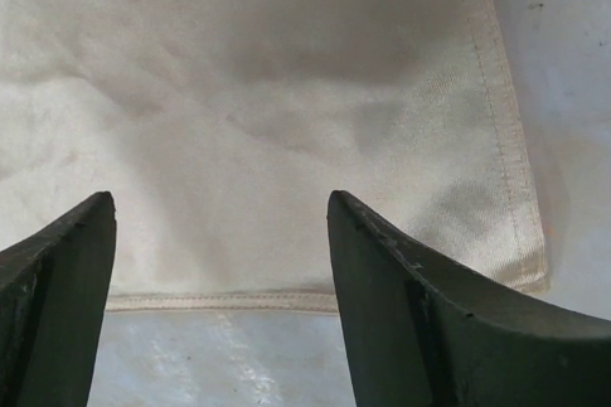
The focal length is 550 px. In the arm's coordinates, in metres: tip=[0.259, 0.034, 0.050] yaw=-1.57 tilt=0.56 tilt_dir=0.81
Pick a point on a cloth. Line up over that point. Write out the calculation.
Cloth: at (40, 11)
Spot straight below the gripper: (271, 137)
Gap right in the picture ≈ -0.088 m
Gap up in the picture ≈ 0.032 m
Picture right, in the arm's axes = (cos(yaw), sin(yaw)) = (cos(-1.57), sin(-1.57)) = (0.001, -1.000)
Picture up, in the arm's axes = (-sin(yaw), cos(yaw)) = (1.000, 0.001)
Move = gap right × picture right + gap up × picture up = -0.088 × (0.001, -1.000) + 0.032 × (1.000, 0.001) = (0.032, 0.088) m
Goal = tip + move = (0.259, 0.034) + (0.032, 0.088) = (0.291, 0.122) m
Distance to move = √(0.032² + 0.088²) = 0.094 m
Lined up already (within 0.02 m)? 0.094 ≥ 0.02, so no
